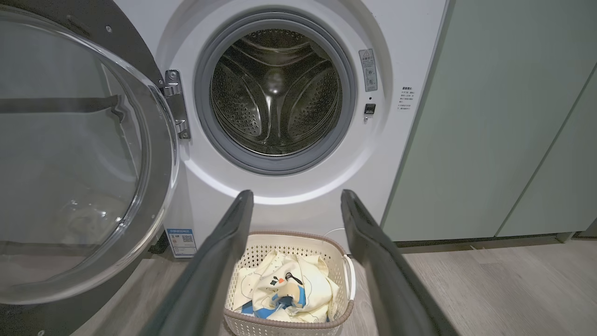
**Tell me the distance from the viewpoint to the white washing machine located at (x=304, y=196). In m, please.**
0.586m

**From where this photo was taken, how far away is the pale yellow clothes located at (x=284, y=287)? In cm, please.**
47.7cm

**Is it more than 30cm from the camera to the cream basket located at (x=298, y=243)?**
Yes

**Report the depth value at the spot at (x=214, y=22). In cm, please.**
39.1cm

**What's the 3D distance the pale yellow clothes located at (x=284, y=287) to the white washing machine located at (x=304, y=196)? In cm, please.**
21.1cm

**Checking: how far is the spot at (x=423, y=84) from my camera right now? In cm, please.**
46.1cm

